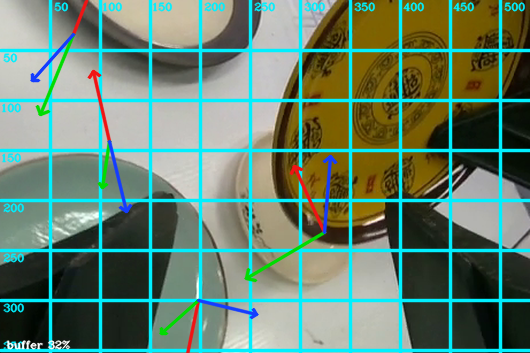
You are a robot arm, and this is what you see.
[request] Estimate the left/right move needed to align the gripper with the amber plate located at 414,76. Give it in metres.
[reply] right by 0.059 m
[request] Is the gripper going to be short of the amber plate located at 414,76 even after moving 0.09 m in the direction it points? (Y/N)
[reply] N
